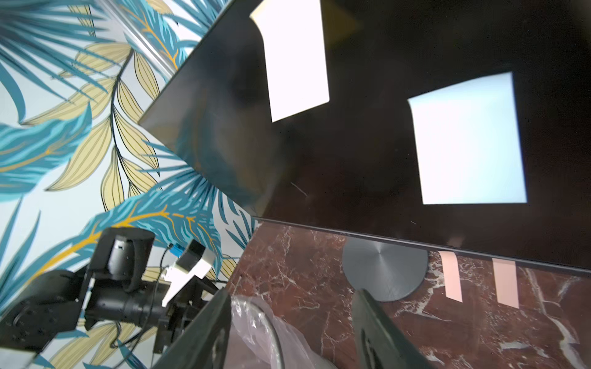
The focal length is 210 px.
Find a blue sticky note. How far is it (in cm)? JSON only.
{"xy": [467, 140], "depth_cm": 13.3}
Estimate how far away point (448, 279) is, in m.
0.298
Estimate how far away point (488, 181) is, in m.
0.129
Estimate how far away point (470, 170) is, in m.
0.135
